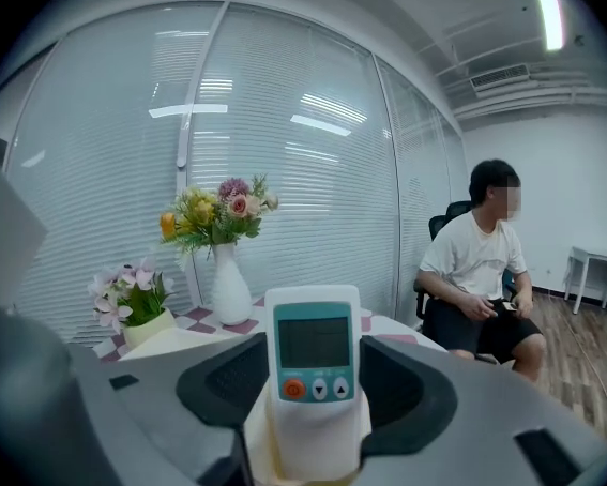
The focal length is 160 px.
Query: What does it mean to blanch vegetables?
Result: Boil briefly, then chill in ice water.
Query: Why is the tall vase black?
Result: It's actually white.
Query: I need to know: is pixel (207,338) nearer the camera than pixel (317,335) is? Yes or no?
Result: No.
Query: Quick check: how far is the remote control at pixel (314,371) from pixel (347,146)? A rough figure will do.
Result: I get 889 millimeters.
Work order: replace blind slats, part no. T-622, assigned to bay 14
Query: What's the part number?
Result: T-622
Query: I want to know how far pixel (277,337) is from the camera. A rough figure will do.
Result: The camera is 83 millimeters from pixel (277,337).
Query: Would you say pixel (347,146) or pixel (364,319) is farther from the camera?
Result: Pixel (347,146), I'd say.
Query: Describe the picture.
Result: A gripper holds a white handheld device with a small screen in front of a table with flowers, while a person sits to the right in an office-like room with glass partitions.
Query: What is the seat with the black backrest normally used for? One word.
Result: Sitting
